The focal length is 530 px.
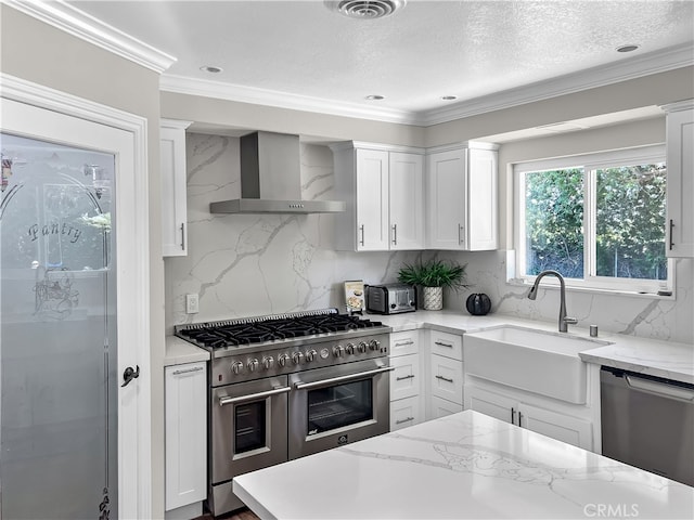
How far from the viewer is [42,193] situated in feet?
6.81

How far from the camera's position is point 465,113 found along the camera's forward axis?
3869mm

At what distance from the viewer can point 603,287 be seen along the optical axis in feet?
11.7

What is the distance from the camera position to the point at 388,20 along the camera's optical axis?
2270 mm

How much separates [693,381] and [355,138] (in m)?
2.54

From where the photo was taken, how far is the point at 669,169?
108 inches

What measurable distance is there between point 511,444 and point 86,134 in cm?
200

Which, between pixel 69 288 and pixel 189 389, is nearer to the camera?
pixel 69 288

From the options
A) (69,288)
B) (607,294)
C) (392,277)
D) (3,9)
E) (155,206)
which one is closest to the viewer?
(3,9)

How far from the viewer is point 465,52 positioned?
2.69 metres

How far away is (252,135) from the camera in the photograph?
3.53 m

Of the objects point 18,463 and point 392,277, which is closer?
point 18,463

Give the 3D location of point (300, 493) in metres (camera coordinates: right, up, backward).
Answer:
(-0.11, -0.56, -1.29)

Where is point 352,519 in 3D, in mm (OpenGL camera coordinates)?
(13, -568, -1171)

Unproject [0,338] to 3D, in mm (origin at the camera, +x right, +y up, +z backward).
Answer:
(-1243, -282, -1919)

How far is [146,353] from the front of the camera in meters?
2.58

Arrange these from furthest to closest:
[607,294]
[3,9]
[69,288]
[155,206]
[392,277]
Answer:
[392,277] > [607,294] > [155,206] > [69,288] > [3,9]

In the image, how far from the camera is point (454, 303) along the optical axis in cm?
447

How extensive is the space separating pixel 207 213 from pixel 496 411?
2.26m

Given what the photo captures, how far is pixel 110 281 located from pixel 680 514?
221 centimetres

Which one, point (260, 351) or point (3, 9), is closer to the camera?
point (3, 9)

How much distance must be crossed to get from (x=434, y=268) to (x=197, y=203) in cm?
196

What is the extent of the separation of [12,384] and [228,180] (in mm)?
2029
